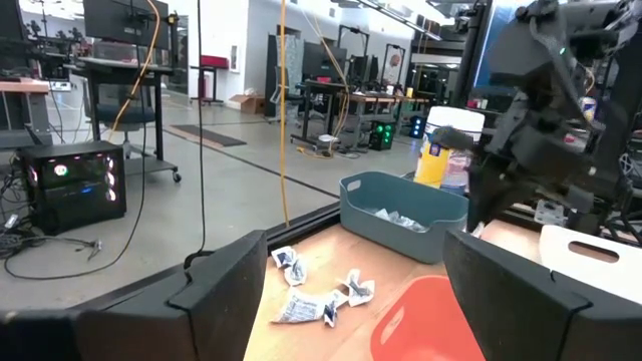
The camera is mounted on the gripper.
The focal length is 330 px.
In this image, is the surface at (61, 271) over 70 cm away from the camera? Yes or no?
yes
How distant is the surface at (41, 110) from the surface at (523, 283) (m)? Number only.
2.405
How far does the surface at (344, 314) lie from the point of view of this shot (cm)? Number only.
35.5
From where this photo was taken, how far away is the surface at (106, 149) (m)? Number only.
1.990
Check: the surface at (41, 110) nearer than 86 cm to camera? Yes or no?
no
